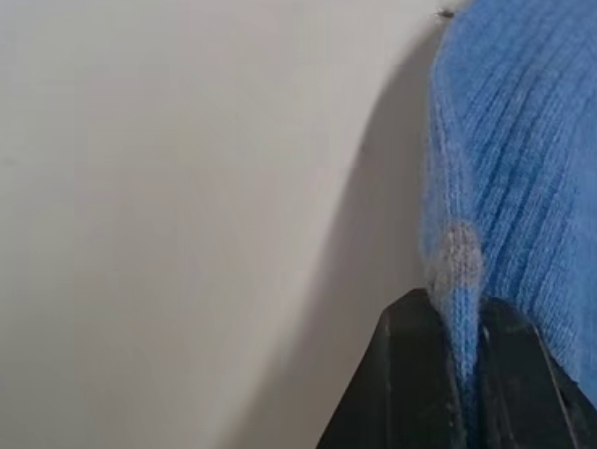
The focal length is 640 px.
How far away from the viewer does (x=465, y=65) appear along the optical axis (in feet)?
0.383

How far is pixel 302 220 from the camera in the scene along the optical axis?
0.371 feet

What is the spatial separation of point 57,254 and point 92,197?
0.036 ft

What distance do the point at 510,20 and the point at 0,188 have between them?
97mm

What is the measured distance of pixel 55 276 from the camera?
10.3 centimetres

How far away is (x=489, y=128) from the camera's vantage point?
10.8 centimetres

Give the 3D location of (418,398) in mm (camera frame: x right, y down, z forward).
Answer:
(13, 18, 65)

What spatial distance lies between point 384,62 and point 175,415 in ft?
0.256

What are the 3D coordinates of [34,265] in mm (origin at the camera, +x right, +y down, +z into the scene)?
(-40, 6, 103)

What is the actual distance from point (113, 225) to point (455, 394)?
0.065m

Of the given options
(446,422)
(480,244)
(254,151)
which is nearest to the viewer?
(446,422)

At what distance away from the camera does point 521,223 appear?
0.098 m

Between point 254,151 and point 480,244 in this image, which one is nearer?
point 480,244

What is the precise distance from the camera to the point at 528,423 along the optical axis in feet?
0.202

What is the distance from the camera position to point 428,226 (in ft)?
0.319

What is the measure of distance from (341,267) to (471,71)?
0.143 ft

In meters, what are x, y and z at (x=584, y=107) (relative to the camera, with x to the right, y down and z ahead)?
(0.053, -0.022, 0.113)

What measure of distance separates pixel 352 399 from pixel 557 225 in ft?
0.163

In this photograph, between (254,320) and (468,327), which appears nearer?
(468,327)

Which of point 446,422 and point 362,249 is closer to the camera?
point 446,422

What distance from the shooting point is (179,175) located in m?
0.113

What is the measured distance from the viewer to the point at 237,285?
4.21 inches

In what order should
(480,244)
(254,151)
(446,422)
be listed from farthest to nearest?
(254,151)
(480,244)
(446,422)
